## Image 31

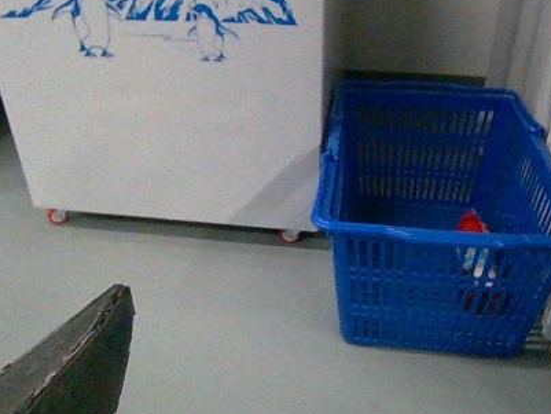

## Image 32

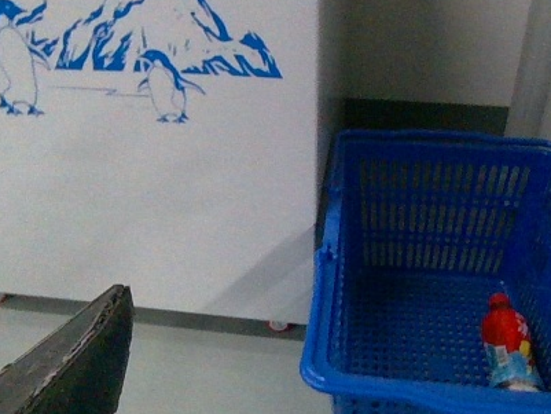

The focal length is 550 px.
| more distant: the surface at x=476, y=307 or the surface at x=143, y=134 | surface at x=476, y=307 |
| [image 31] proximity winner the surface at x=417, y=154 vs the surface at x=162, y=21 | surface at x=162, y=21 |
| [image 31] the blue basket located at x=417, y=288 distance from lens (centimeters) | 73.0 |
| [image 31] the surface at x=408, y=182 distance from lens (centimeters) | 102.9 |
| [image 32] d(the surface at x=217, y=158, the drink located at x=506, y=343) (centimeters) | 44.8 |
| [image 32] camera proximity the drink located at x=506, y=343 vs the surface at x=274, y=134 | surface at x=274, y=134 |
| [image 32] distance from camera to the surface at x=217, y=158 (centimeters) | 63.2 |
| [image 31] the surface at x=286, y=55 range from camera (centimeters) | 77.3 |
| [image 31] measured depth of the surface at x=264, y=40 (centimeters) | 76.5 |
